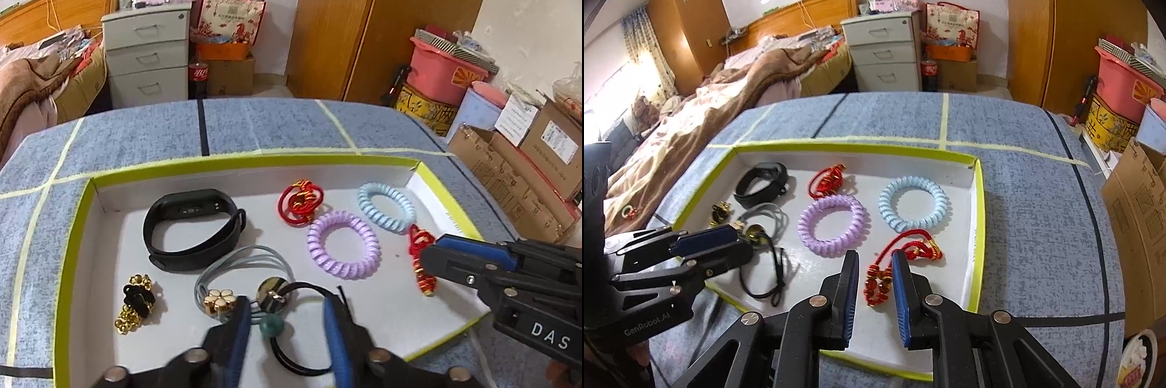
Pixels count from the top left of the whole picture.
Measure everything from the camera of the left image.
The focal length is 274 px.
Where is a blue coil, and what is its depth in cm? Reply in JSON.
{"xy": [385, 200], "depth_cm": 22.8}
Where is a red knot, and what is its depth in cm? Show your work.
Location: (300, 202)
Opposite edges: (281, 194), (316, 211)
Apparent size = √((316 - 281)² + (211 - 194)²) = 39 px
True size ≈ 2.9 cm
Distance from the camera = focal length · true size / apparent size = 274 · 2.9 / 39 = 20.4 cm
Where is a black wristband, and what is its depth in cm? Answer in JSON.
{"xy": [195, 229], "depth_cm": 17.5}
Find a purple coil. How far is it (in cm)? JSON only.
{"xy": [342, 245], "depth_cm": 18.7}
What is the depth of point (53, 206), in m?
0.164
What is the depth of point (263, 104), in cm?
30.4
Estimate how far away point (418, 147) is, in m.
0.314
